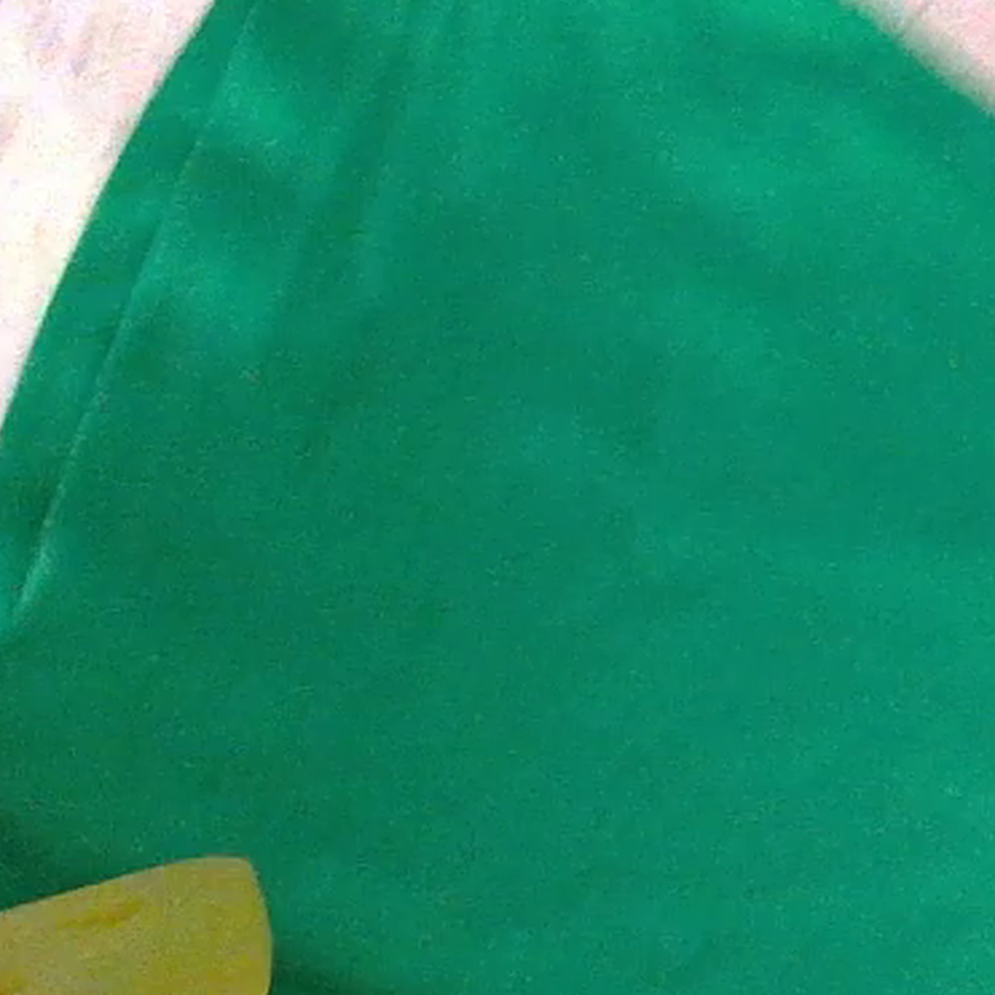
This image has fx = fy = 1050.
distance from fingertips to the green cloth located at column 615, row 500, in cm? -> 10.1 centimetres.
